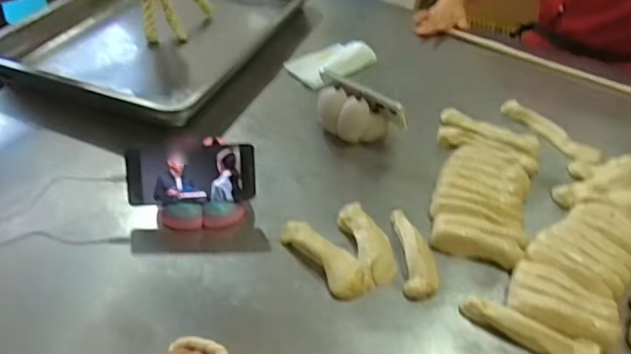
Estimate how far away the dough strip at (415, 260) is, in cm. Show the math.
Opposite edges: (401, 210), (417, 300)
Actual size across the line of sight ≈ 11.8 cm
Size in the image = sqrt((417 - 401)^2 + (300 - 210)^2) = 91 px
Focal length ≈ 520 px
Distance from the camera = focal length * actual size / size in the image = 520 * 11.8 / 91 = 67.4 cm
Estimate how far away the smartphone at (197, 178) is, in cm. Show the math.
Opposite edges: (125, 177), (255, 170)
Actual size across the line of sight ≈ 17.2 cm
Size in the image = sqrt((255 - 125)^2 + (177 - 170)^2) = 130 px
Distance from the camera = focal length * actual size / size in the image = 520 * 17.2 / 130 = 68.8 cm
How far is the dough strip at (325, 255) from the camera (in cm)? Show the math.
Opposite edges: (289, 220), (361, 295)
Actual size across the line of sight ≈ 13.1 cm
Size in the image = sqrt((361 - 289)^2 + (295 - 220)^2) = 104 px
Distance from the camera = focal length * actual size / size in the image = 520 * 13.1 / 104 = 65.5 cm
